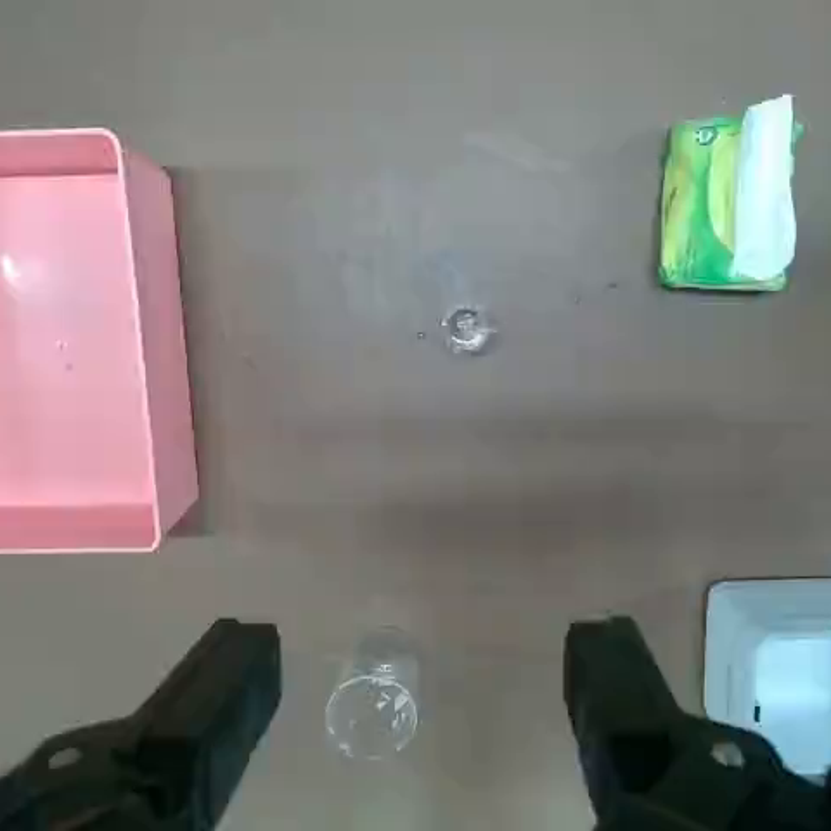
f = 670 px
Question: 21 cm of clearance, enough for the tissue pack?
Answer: Yes.

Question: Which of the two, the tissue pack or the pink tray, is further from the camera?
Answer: pink tray

